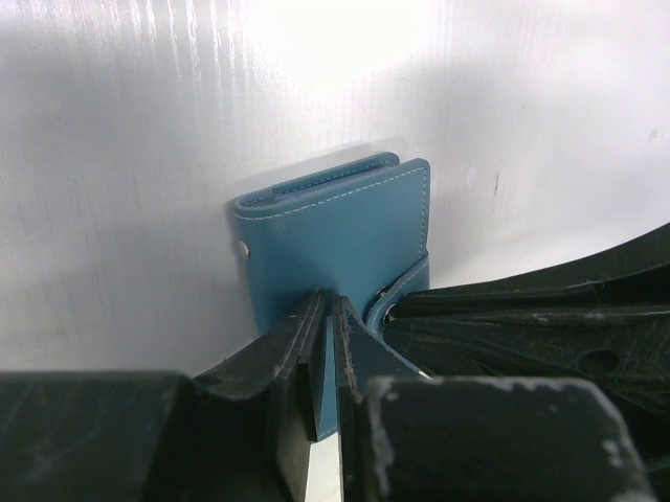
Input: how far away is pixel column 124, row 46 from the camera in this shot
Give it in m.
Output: I'd say 0.104 meters.
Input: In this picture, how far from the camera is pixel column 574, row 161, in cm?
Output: 27.5 centimeters, roughly.
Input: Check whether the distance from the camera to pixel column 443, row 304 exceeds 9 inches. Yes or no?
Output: no
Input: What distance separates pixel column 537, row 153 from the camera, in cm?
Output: I'd say 24.2 centimeters.
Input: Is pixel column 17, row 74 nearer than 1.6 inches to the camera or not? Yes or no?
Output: no
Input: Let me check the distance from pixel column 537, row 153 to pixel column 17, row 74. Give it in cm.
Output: Close to 24.6 centimeters.
